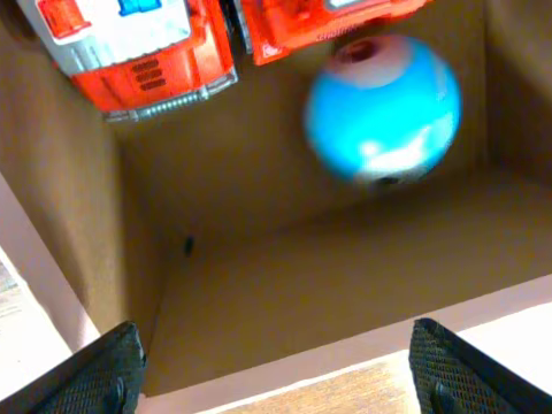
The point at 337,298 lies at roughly 14cm from the camera.
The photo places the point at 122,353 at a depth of 9cm.
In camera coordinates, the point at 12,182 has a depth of 9cm.
